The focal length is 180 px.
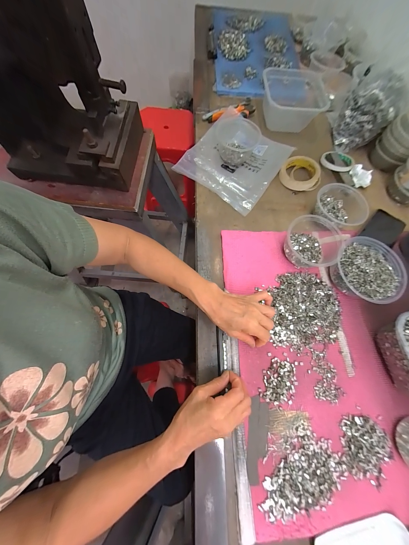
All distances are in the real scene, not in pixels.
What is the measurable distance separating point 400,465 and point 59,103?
914 millimetres

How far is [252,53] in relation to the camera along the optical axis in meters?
0.623

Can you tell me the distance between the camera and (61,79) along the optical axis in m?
0.326

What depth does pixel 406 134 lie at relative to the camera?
1.503 ft

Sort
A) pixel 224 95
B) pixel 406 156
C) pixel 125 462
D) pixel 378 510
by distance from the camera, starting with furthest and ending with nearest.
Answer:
pixel 224 95, pixel 406 156, pixel 378 510, pixel 125 462

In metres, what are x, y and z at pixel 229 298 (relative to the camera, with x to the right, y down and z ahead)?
(0.044, 0.045, 0.323)

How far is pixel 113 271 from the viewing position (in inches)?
37.30

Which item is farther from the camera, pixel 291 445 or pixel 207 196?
pixel 207 196

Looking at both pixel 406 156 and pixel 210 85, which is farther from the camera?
pixel 210 85

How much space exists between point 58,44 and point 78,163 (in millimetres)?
187

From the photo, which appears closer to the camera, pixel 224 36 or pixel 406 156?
pixel 406 156

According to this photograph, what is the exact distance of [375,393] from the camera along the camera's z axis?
344mm

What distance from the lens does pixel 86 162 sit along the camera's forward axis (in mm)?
430

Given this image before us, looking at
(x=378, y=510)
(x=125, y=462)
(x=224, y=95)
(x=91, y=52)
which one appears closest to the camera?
(x=125, y=462)

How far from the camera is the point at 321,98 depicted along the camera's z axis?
0.581 meters

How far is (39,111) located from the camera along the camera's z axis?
395 millimetres

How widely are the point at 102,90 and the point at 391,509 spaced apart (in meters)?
0.914

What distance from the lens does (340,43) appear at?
61.0cm

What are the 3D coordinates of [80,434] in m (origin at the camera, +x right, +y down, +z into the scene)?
(-0.287, 0.375, 0.426)

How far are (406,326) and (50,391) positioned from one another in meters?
0.545

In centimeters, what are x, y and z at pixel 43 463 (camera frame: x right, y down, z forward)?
(-19.3, 22.8, 22.0)

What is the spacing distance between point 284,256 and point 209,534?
1.588 feet

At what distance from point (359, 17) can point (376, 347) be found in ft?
3.542
